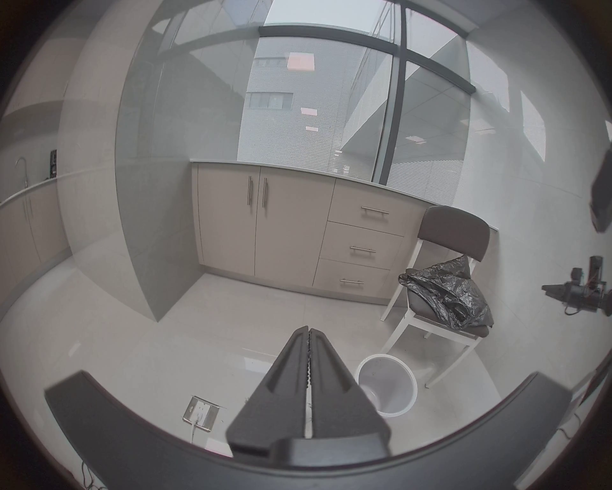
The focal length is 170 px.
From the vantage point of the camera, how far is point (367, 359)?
1.616ft

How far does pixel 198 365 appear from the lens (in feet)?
1.78

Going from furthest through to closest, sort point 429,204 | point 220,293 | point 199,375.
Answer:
point 220,293
point 429,204
point 199,375

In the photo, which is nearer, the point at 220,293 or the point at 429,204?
the point at 429,204

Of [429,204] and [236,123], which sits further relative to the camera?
[236,123]

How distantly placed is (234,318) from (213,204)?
65.0cm

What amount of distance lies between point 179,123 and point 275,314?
1.14 meters

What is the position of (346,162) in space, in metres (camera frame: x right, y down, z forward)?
(0.321, -0.643, 1.191)

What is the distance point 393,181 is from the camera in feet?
3.85

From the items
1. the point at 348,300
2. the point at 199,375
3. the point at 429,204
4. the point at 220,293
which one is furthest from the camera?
the point at 348,300

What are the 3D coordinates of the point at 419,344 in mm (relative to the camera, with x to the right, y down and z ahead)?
(713, 623, 806)

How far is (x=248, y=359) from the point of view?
64.1 centimetres

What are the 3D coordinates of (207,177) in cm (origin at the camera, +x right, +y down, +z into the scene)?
(-53.1, -36.7, 78.2)

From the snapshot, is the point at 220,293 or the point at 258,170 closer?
the point at 258,170

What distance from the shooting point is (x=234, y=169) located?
0.76 m

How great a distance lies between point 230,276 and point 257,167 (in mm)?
771

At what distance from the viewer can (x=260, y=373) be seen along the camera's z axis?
1.936ft

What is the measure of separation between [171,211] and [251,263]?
540mm

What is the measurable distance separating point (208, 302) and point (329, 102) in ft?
5.43

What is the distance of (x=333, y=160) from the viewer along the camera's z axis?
3.942 ft

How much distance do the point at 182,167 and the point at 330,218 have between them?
2.718 feet

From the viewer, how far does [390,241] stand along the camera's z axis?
864mm

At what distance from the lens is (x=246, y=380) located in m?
0.55
